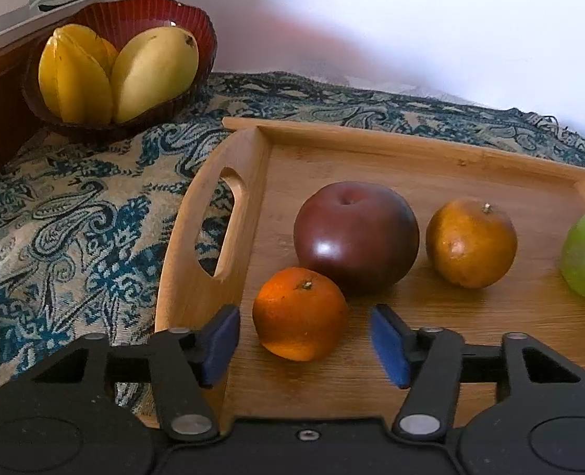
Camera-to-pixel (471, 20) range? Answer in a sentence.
The estimated depth of pixel (471, 20) from the camera is 0.471 meters.
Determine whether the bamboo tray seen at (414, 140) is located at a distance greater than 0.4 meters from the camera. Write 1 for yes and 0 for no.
0
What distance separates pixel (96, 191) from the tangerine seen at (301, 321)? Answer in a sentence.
The 3D distance between pixel (96, 191) and the tangerine seen at (301, 321) comes to 0.204 meters.
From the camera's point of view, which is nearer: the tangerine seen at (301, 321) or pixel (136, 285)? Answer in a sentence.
When the tangerine seen at (301, 321) and pixel (136, 285) are compared by distance to the camera, the closer is the tangerine seen at (301, 321).
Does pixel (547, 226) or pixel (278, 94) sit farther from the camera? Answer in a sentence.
Out of pixel (547, 226) and pixel (278, 94), the one further from the camera is pixel (278, 94).
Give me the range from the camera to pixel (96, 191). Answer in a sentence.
The distance from the camera to pixel (96, 191) is 0.272 meters.
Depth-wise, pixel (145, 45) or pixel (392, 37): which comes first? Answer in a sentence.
Of the two, pixel (145, 45) and pixel (392, 37), the one nearest the camera is pixel (145, 45).
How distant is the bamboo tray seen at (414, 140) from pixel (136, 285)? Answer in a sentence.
The segment joining pixel (136, 285) and the bamboo tray seen at (414, 140) has a length of 0.242 meters.
